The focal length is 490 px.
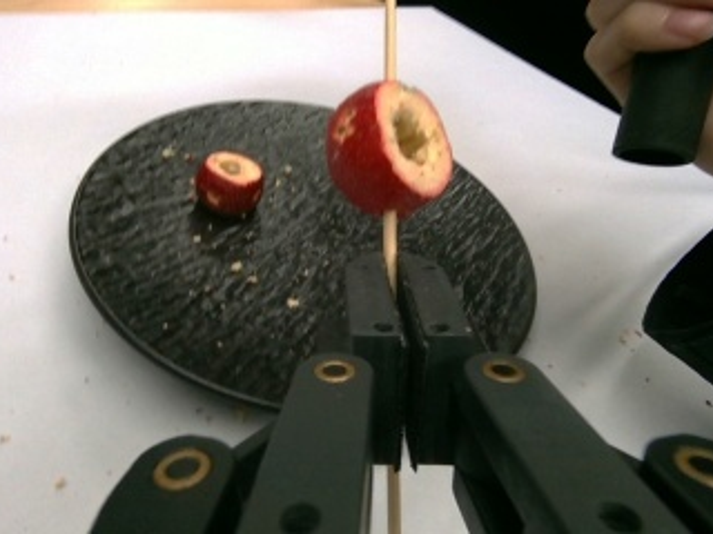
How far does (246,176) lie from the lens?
221mm

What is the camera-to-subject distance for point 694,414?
0.729 feet

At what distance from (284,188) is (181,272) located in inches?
3.24

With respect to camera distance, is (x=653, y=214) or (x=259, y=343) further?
(x=653, y=214)

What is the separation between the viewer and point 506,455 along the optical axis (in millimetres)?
58

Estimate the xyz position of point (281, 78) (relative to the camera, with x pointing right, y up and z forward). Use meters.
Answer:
(-0.057, 0.143, 0.366)

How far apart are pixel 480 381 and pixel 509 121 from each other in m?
0.39

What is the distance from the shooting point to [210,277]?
0.20 meters

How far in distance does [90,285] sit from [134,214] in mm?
49

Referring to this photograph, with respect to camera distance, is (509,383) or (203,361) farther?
(203,361)

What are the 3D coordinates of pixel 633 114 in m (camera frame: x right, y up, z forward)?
(0.093, 0.051, 0.164)

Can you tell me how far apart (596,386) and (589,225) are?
0.443 feet

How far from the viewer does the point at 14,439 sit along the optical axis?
14.6 cm

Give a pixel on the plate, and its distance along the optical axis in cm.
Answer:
(186, 272), 19.2 cm

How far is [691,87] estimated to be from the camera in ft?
0.52

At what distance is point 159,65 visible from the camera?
1.100 feet

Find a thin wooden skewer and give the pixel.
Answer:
[388, 239]

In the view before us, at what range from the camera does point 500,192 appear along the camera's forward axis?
32.3 cm
